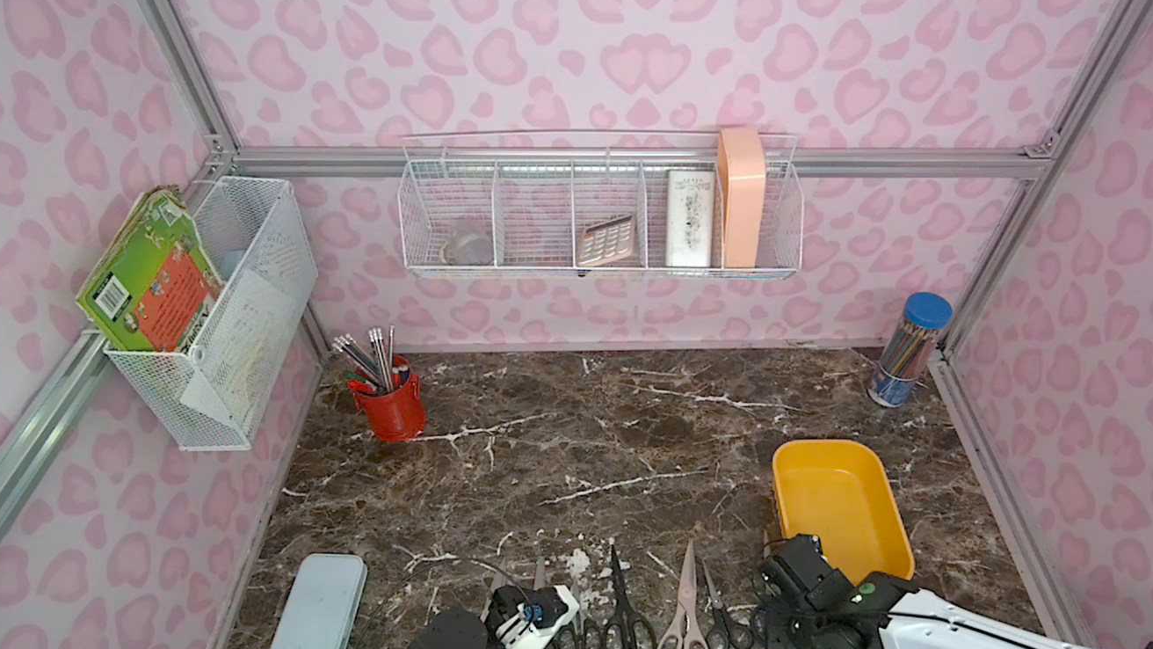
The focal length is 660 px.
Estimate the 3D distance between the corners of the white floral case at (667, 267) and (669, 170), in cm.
13.7
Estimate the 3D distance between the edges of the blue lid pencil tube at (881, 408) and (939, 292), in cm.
22.0
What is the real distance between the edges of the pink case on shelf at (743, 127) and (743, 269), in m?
0.187
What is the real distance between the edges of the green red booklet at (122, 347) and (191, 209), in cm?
18.5
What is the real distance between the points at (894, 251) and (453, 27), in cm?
77.5
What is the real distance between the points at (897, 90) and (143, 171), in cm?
99.9
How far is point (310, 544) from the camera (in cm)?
98.4
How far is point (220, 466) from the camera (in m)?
0.974
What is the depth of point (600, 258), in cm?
92.4
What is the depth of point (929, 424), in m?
1.113
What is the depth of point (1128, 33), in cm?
82.1
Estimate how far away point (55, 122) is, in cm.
68.2
